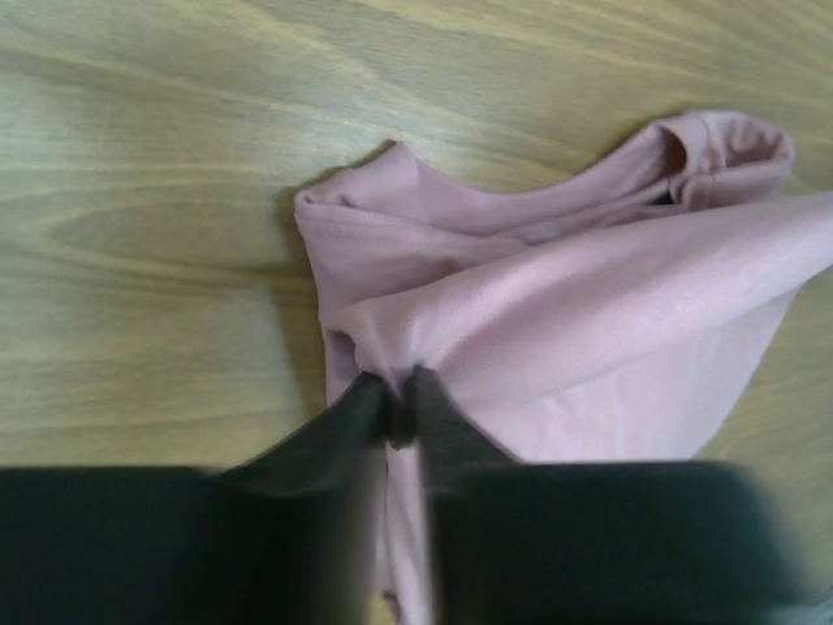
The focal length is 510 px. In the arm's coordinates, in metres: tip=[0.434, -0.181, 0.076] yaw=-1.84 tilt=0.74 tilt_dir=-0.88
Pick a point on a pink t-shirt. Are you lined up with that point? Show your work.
Pink t-shirt: pixel (596, 313)
Spot straight below the gripper: (400, 375)
Error right in the picture ≈ 0.078 m
Error up in the picture ≈ 0.008 m
Picture right, in the arm's axes = (cos(yaw), sin(yaw)) = (cos(-1.84), sin(-1.84)) = (-0.266, -0.964)
Picture up, in the arm's axes = (-sin(yaw), cos(yaw)) = (0.964, -0.266)
Move = error right × picture right + error up × picture up = 0.078 × (-0.266, -0.964) + 0.008 × (0.964, -0.266) = (-0.013, -0.077) m
Target = tip + move = (0.434, -0.181) + (-0.013, -0.077) = (0.421, -0.258) m
Distance to move = √((-0.013)² + (-0.077)²) = 0.078 m
Lined up (within 0.02 m)? 0.078 ≥ 0.02, so no
